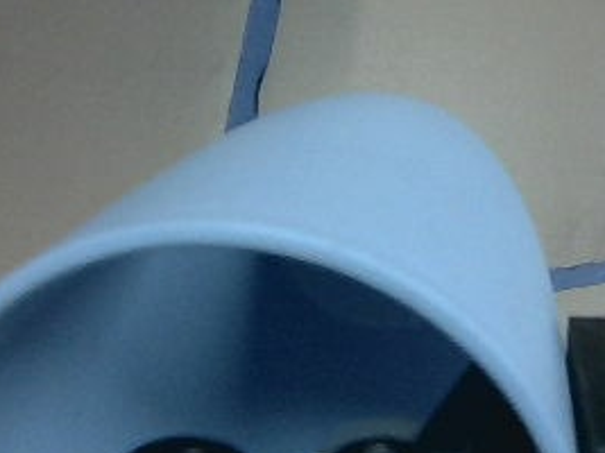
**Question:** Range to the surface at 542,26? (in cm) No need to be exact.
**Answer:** 36 centimeters.

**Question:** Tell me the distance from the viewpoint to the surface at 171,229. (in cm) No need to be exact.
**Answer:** 13 centimeters.

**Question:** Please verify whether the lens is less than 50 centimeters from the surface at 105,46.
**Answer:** Yes.

